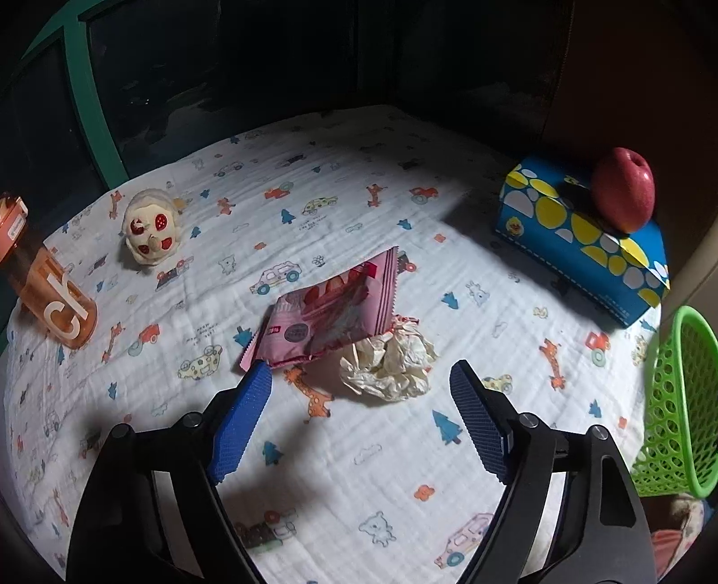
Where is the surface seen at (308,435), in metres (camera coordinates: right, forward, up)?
(-0.038, 0.178, -0.105)

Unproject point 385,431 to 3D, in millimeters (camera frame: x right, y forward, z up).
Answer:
(17, 180, -101)

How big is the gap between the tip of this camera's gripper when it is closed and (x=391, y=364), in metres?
0.05

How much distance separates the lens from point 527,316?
0.23m

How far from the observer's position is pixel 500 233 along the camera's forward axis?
296 mm

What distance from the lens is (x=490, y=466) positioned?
2.73 inches

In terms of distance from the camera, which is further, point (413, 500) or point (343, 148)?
point (343, 148)

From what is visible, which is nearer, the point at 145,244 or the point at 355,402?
the point at 355,402

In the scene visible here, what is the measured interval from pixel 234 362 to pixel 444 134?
54.7 cm

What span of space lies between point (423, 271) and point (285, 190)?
8.78 inches

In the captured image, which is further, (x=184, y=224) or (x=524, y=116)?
(x=524, y=116)

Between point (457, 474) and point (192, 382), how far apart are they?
222mm

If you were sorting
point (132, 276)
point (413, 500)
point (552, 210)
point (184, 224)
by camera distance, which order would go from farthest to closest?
1. point (184, 224)
2. point (132, 276)
3. point (552, 210)
4. point (413, 500)

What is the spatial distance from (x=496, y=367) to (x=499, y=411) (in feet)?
0.48

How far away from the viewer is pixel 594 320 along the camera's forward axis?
0.725 ft

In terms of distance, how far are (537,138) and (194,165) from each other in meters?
0.65

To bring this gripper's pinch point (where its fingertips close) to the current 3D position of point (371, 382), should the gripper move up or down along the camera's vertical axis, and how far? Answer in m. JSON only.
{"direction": "down", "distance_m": 0.027}

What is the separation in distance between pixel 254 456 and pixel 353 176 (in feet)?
1.18

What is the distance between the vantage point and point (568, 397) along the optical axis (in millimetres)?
179

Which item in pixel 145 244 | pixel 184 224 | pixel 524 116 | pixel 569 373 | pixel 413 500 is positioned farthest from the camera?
pixel 524 116

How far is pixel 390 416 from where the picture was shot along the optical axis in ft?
0.61

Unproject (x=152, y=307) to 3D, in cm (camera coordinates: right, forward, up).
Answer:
(-22.9, 24.0, -1.9)

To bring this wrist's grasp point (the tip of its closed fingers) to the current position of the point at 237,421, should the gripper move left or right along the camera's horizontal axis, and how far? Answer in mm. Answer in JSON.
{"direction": "left", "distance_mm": 43}

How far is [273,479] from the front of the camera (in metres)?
0.16

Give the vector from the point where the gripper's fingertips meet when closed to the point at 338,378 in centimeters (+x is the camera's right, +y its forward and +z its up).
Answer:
(-1.8, 7.5, -3.3)

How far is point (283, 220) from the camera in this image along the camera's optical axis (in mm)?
316

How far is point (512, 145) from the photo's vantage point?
1.490 feet
